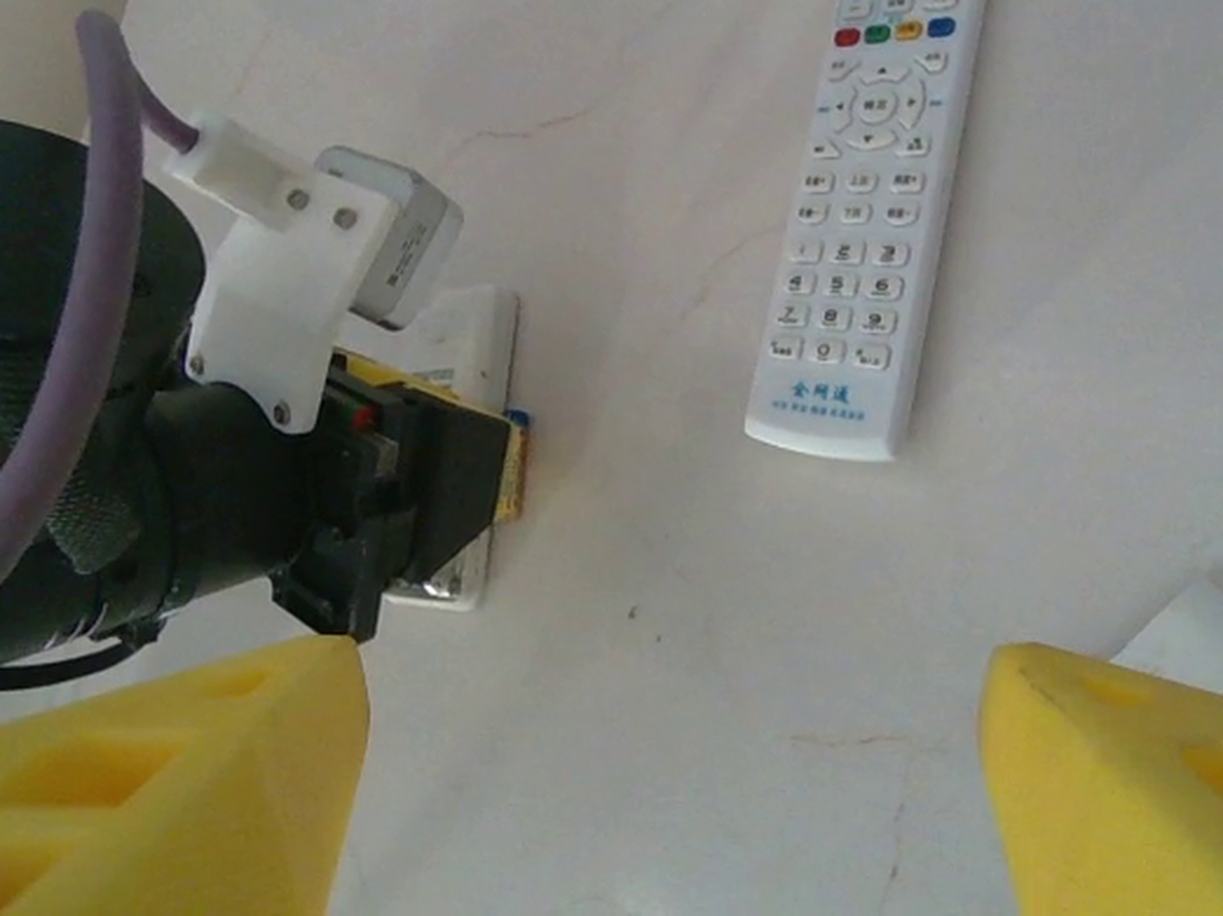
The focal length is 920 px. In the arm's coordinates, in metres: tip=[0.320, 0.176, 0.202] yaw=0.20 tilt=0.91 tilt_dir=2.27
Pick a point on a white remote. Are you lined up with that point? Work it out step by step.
White remote: pixel (839, 354)
Spot straight below the gripper: (1034, 655)
Error right in the picture ≈ -0.042 m
Error up in the picture ≈ 0.084 m
Picture right, in the arm's axes = (cos(yaw), sin(yaw)) = (cos(0.20), sin(0.20)) = (0.980, 0.199)
Picture up, in the arm's axes = (-sin(yaw), cos(yaw)) = (-0.199, 0.980)
Move = error right × picture right + error up × picture up = -0.042 × (0.980, 0.199) + 0.084 × (-0.199, 0.980) = (-0.058, 0.074) m
New position = tip + move = (0.320, 0.176) + (-0.058, 0.074) = (0.262, 0.250) m
Distance to move = √((-0.058)² + 0.074²) = 0.094 m
Lined up (within 0.02 m)? 0.094 ≥ 0.02, so no
